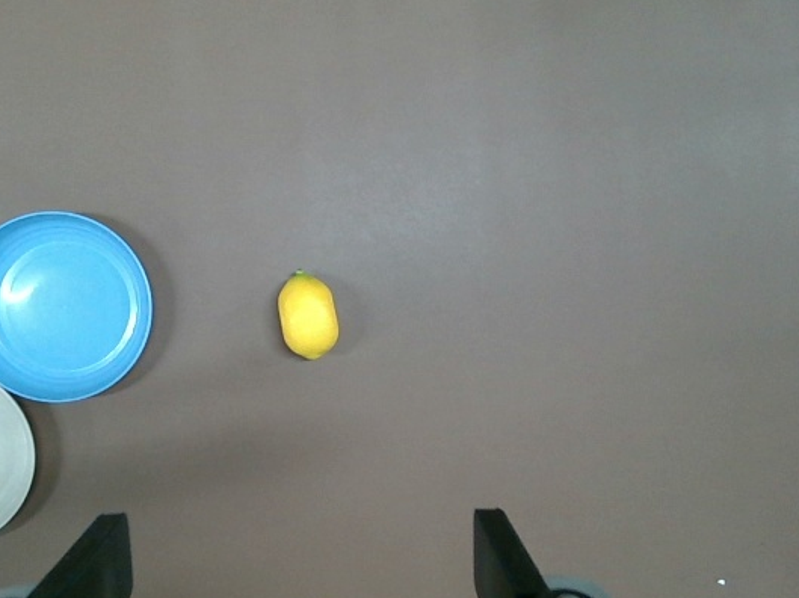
Query: Work out how far the gripper fingertips are from the lemon.
Result: about 42.4 centimeters
